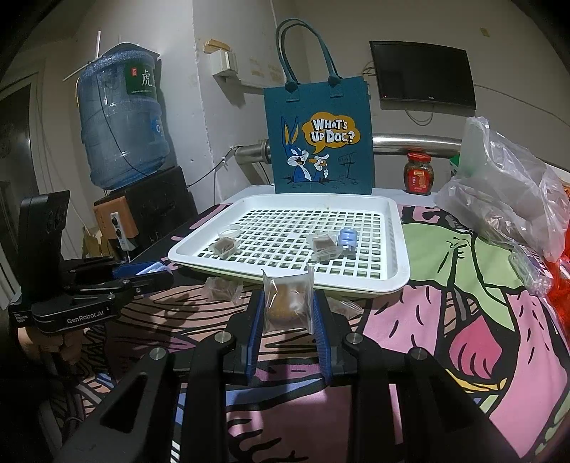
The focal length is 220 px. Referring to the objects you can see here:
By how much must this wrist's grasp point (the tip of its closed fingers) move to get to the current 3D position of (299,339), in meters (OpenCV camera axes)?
(0.010, 0.056, 0.058)

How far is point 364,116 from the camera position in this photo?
42.0 cm

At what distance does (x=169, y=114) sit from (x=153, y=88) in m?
0.135

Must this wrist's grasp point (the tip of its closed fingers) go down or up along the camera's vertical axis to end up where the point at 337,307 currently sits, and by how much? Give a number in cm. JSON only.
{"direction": "down", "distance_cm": 2.8}

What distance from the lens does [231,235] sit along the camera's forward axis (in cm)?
36.6

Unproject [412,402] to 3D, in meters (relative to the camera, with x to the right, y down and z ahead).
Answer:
(0.039, 0.051, 0.046)

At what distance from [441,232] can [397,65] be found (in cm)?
146.4

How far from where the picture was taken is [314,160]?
1.726 ft

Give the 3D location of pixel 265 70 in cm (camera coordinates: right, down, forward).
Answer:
(-9.6, -76.4, 77.4)

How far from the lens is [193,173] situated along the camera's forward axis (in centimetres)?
63.6

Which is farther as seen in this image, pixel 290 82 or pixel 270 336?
pixel 290 82

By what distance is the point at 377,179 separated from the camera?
1504 millimetres

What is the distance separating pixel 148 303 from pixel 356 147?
51.3cm

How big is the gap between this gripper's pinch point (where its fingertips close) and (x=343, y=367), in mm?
69

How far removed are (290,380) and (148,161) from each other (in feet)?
1.907

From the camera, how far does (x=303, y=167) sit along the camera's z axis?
1.786 feet

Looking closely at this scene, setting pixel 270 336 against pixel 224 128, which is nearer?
pixel 270 336

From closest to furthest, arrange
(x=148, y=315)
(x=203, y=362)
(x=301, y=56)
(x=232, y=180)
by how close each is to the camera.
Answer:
1. (x=203, y=362)
2. (x=148, y=315)
3. (x=232, y=180)
4. (x=301, y=56)

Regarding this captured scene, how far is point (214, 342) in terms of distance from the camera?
0.071 meters

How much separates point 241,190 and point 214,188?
0.124m

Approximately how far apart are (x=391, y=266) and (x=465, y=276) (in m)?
0.109

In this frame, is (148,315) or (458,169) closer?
(148,315)

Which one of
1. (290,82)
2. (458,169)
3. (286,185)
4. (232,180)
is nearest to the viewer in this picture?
(458,169)

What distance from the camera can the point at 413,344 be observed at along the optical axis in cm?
15.4

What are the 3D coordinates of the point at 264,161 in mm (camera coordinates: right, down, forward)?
(-68, -243, 652)

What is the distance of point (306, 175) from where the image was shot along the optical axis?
549 millimetres

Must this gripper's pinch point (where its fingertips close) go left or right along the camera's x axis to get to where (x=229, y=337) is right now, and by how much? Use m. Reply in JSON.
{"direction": "left", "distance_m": 0.022}
